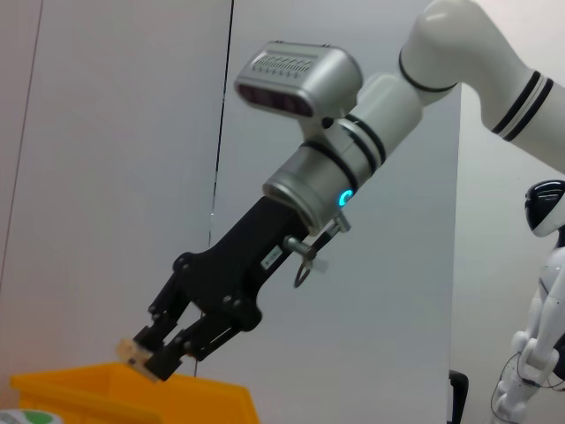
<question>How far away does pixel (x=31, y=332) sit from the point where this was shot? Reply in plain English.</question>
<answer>Roughly 0.601 m from the viewpoint.</answer>
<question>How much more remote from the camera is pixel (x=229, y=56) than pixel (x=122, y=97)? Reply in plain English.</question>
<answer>0.240 m more distance.</answer>
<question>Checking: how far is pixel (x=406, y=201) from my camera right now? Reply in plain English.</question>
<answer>Pixel (x=406, y=201) sits about 0.837 m away.</answer>
